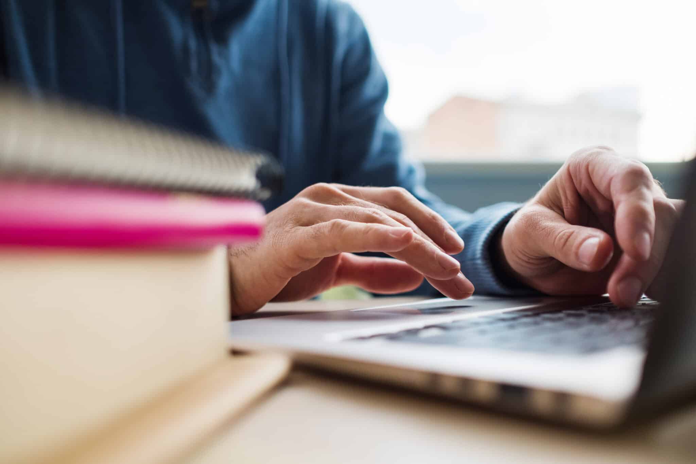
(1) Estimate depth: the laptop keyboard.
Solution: About 39.4 cm.
